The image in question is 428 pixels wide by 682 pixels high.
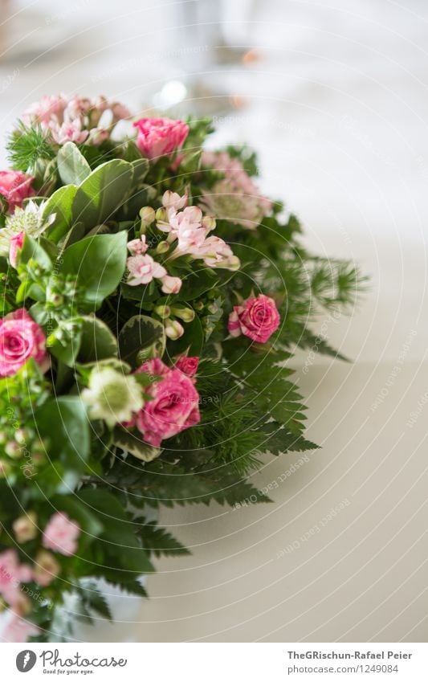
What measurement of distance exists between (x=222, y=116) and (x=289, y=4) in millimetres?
166

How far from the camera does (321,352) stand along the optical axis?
46cm

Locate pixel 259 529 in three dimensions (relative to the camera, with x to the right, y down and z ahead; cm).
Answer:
(3, 12, 38)

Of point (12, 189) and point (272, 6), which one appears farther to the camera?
point (272, 6)

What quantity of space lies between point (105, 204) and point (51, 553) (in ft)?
0.59

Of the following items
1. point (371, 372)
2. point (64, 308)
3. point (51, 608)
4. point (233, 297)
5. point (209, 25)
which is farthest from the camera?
point (209, 25)

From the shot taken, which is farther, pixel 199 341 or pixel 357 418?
pixel 357 418

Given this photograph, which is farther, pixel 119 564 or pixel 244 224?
pixel 244 224

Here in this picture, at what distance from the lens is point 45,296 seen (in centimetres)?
27

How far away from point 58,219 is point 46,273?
0.15 feet

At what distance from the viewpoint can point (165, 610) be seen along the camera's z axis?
0.36 m

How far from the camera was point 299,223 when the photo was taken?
50cm

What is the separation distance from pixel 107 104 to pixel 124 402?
23 centimetres

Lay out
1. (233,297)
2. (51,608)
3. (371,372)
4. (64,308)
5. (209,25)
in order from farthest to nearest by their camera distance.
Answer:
(209,25) → (371,372) → (233,297) → (51,608) → (64,308)

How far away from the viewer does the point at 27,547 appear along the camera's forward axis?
0.95 feet

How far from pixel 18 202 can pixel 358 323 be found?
0.28 metres

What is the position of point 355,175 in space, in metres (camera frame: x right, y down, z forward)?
(0.12, -0.15, 0.53)

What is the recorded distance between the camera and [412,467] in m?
0.42

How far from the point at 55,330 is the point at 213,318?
11cm

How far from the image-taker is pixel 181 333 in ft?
1.05

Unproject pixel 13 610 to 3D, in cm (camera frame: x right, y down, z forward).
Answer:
(-10, 14, 31)

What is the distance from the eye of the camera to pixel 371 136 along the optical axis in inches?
20.8

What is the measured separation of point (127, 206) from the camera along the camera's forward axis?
1.15ft
